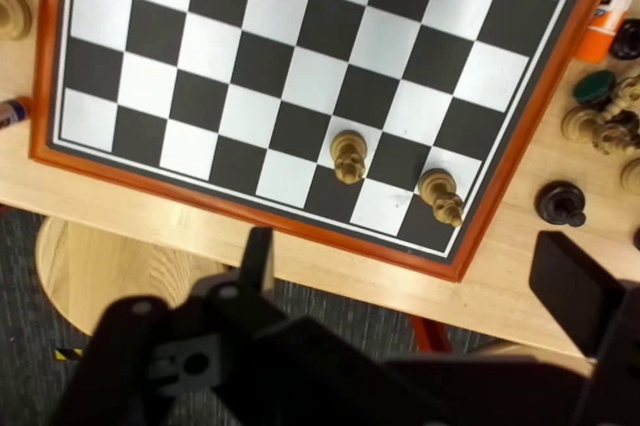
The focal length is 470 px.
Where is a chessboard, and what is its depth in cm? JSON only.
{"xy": [218, 62], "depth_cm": 34.6}
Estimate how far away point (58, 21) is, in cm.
34.2
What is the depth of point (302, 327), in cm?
9.4
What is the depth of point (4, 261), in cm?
154.8
